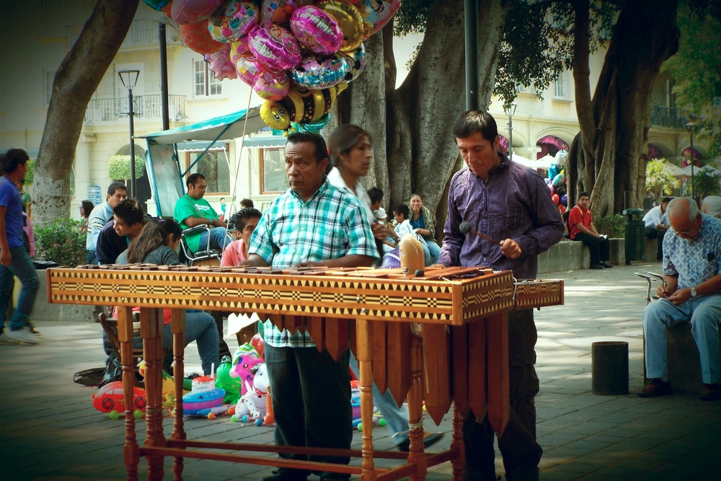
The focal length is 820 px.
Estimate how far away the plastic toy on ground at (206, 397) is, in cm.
621.9
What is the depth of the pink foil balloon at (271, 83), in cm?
663.3
